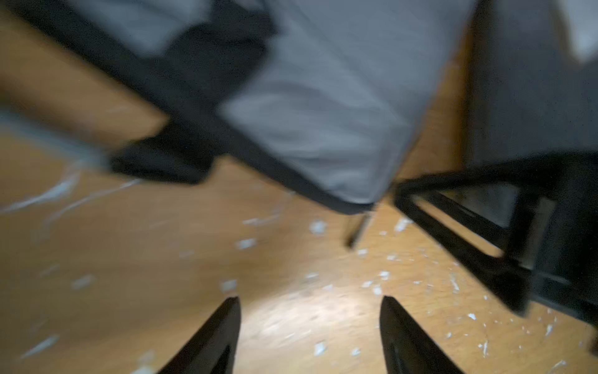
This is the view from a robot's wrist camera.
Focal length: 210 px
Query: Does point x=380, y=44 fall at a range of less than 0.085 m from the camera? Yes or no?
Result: no
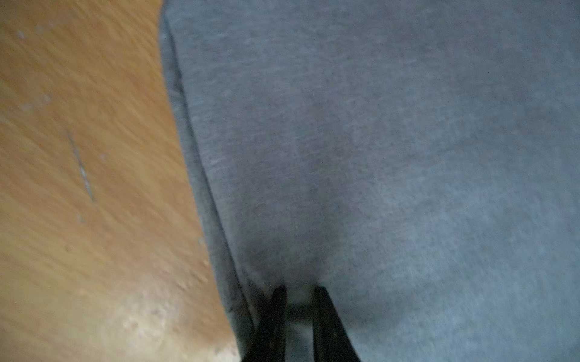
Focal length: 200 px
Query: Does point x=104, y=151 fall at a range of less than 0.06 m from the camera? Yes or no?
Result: no
